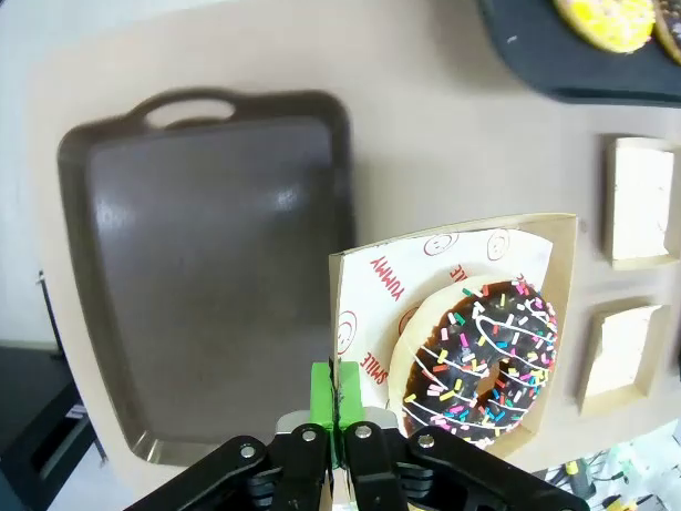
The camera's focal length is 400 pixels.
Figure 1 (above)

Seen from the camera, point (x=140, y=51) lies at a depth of 32.3 cm.
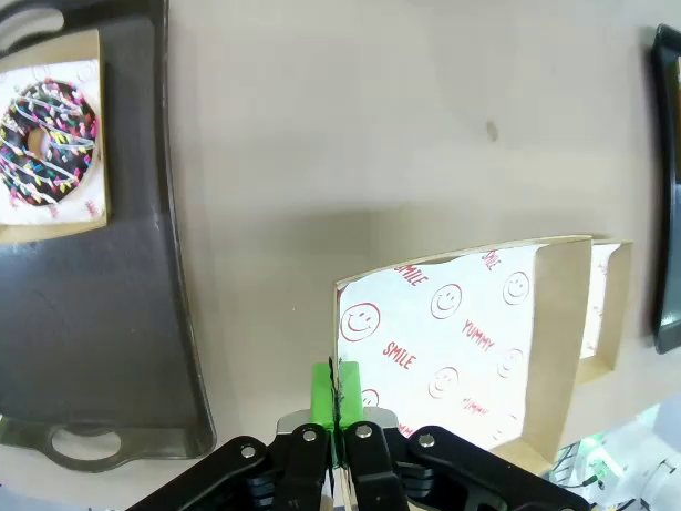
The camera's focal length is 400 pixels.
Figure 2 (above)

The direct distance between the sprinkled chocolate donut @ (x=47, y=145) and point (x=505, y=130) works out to 36.2 cm.
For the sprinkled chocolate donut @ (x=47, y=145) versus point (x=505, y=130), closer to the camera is the sprinkled chocolate donut @ (x=47, y=145).
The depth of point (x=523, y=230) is 33.1 cm.
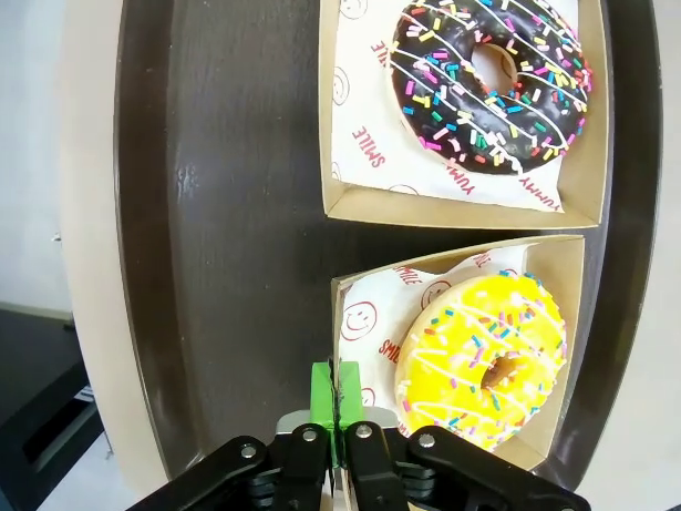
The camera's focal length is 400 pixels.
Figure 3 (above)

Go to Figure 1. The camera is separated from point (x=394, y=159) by 36.0 cm.
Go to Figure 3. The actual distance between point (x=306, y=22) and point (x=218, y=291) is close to 15.3 cm.
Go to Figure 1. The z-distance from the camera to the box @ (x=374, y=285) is 15.4 cm.
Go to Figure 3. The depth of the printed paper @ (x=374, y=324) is 17.1 cm.
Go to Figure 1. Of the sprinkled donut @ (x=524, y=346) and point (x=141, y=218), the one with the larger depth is point (x=141, y=218).
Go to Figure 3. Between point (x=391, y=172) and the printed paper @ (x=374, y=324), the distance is 7.3 cm.
